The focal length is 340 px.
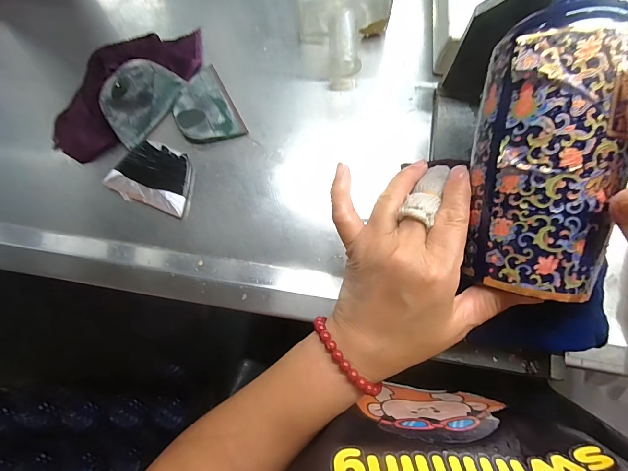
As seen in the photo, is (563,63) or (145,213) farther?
(145,213)

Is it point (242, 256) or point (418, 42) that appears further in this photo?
point (418, 42)

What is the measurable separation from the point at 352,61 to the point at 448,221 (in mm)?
188

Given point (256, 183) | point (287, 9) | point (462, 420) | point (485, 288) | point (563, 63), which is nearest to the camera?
point (563, 63)

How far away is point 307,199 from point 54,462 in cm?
87.6

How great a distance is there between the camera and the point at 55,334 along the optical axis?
0.726 metres

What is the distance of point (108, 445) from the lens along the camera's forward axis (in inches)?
28.99

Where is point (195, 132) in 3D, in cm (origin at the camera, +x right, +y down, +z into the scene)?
(-11.7, -10.1, 33.1)

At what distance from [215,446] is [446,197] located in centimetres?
23.6

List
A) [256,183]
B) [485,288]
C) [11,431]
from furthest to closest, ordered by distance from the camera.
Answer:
[11,431]
[256,183]
[485,288]

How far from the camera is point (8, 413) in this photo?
0.713 m

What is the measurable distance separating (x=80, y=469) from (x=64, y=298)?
1.236 ft

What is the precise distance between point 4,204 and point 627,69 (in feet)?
2.035

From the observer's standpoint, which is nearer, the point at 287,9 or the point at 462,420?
the point at 462,420

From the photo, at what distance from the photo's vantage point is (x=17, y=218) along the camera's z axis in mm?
426

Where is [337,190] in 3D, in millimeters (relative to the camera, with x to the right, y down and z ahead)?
(16, -31, 235)

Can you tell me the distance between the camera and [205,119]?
1.098ft

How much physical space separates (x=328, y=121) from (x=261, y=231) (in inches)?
5.09

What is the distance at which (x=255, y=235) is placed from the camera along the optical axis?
0.318m

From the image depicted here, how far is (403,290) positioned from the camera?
0.201 meters

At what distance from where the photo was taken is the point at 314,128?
13.31 inches

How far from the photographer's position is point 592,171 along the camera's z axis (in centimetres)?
18.3

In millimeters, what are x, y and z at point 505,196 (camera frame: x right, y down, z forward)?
(111, -23, 201)
